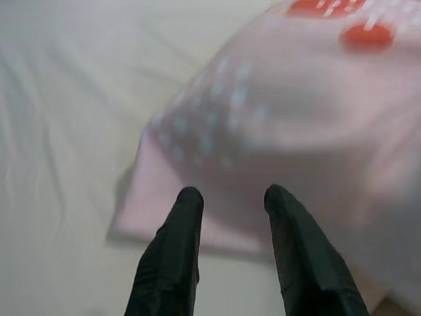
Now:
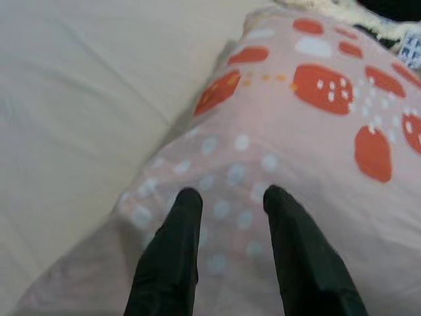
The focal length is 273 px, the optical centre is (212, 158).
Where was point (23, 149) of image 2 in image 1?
[116, 134]
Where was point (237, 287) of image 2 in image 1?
hidden
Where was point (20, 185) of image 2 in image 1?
[116, 164]
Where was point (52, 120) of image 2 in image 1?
[137, 107]
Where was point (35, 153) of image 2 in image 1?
[125, 137]
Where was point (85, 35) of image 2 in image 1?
[159, 29]
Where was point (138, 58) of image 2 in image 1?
[208, 41]
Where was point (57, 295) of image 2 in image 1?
hidden
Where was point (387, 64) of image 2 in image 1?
out of view
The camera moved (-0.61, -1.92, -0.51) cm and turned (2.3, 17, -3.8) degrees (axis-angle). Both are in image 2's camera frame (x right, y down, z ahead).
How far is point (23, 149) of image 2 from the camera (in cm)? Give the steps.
Same point in image 1: (116, 134)
Lens distortion: small
With the camera's turn undone = (116, 134) rotated by (-2.3, -17, 3.8) degrees = (13, 132)
Parallax in y = 132 − 149 = -17 px
Pixels from centre = 132 − 158 = -26 px
Depth = (focal length × move down − pixels from centre × move ahead) ÷ parallax = (273 × (-1.92) − (-26) × (-0.51)) ÷ (-17) = (-524.16 − 13.26) ÷ (-17) = -537.42 ÷ (-17) = 31.6 cm
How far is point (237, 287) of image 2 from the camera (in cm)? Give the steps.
Same point in image 1: hidden, so can't triangulate
Estimated depth ≈ 17.6 cm
